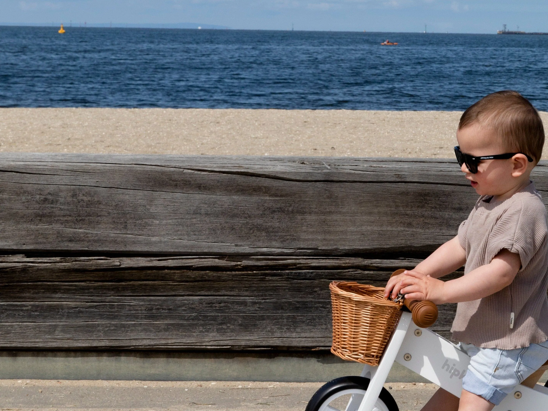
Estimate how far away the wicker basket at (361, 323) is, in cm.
235.9
